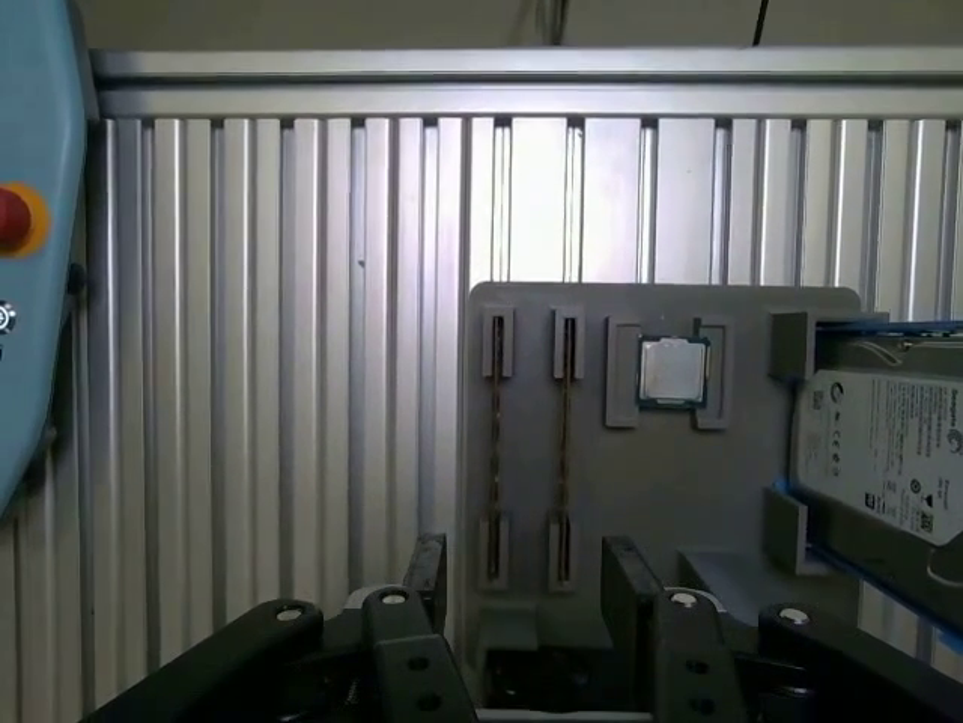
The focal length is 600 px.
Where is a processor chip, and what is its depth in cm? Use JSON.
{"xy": [673, 362], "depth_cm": 30.3}
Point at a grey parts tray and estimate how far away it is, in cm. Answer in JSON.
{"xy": [670, 478], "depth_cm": 31.7}
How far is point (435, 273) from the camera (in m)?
0.325
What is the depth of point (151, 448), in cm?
34.1
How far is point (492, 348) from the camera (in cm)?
30.2
